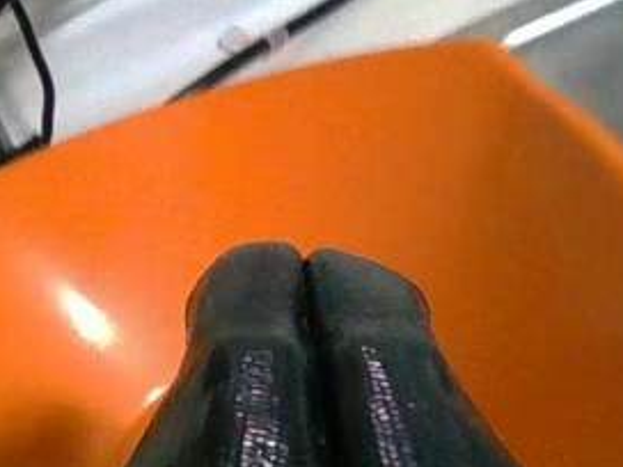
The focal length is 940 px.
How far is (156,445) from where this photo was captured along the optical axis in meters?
0.071

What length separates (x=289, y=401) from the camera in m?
0.070

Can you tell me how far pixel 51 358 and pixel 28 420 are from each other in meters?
0.017

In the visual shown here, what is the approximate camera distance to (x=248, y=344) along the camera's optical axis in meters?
0.075

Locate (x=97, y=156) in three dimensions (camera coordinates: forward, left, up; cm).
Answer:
(24.4, 5.7, 2.0)

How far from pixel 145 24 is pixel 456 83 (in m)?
0.176

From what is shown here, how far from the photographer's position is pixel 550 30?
32.3 cm

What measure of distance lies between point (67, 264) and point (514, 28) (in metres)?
0.179

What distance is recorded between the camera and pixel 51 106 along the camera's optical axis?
324mm

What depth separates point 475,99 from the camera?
0.217 meters

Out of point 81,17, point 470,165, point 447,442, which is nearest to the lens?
point 447,442

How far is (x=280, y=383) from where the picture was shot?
0.071m

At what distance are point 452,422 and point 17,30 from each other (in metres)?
0.296

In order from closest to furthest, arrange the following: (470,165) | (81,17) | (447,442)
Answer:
(447,442) < (470,165) < (81,17)

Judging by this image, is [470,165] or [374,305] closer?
[374,305]

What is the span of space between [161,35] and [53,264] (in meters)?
0.149

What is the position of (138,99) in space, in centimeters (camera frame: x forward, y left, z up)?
(35.1, 6.6, 5.1)

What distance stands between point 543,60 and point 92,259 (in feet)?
0.545

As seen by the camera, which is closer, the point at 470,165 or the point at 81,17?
the point at 470,165

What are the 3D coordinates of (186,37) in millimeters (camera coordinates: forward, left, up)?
(359, 49, 76)

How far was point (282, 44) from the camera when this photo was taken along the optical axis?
36.0cm

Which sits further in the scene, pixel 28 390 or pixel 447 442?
pixel 28 390

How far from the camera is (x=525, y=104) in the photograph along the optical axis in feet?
0.685
